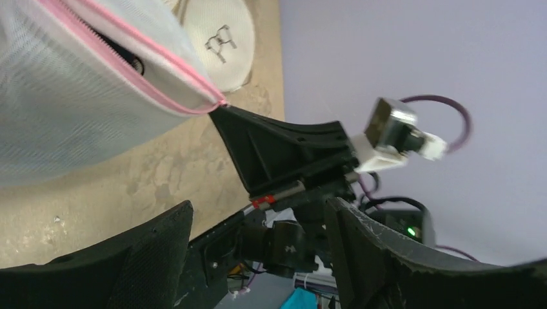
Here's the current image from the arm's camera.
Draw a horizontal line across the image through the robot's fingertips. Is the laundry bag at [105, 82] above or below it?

Above

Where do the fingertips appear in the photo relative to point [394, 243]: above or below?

Above

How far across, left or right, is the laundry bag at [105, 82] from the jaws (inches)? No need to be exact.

Left 3 inches

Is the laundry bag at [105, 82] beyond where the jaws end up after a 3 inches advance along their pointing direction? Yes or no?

No

